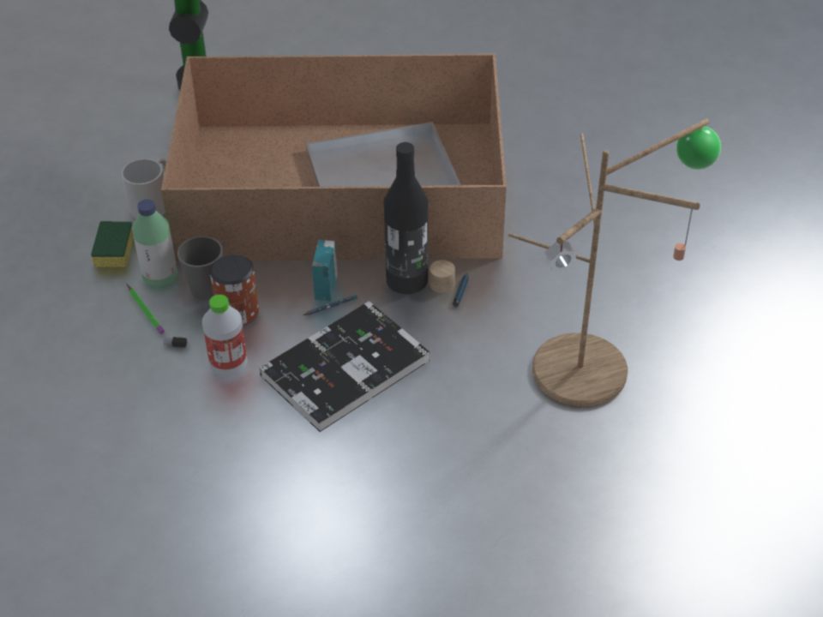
> Is the gap between the camera and the cup at <199, 264> smaller than 4 meters?
1. No
2. Yes
2
> Is the gap between the camera and the box at <324, 270> smaller than 1.1 meters?
1. No
2. Yes
1
> Is the gap between the camera and the can at <237, 284> smaller than 0.9 meters?
1. No
2. Yes
1
> Is the gap between the camera and pixel <350, 230> smaller than 6 meters?
1. Yes
2. No
1
